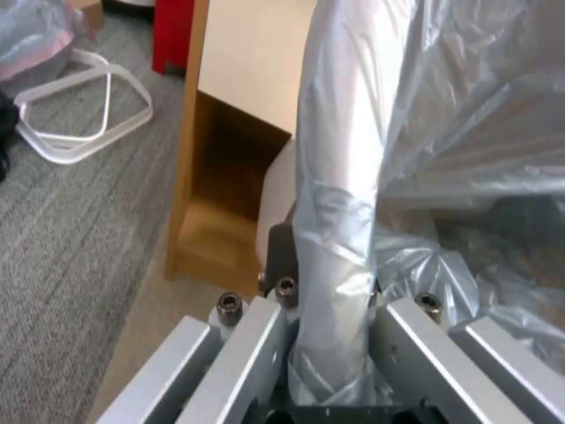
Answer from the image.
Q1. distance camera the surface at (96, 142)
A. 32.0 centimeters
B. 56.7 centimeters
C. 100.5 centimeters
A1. B.

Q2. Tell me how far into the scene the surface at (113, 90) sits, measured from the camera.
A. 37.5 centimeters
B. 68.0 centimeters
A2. B.

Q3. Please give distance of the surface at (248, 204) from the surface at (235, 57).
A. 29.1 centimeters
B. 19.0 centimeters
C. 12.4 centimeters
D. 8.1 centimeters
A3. A.

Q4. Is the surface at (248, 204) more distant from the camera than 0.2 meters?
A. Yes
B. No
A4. A.

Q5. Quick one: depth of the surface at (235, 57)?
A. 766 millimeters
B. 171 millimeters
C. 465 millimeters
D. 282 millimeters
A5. D.

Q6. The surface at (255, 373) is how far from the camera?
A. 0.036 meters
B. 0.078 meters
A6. B.

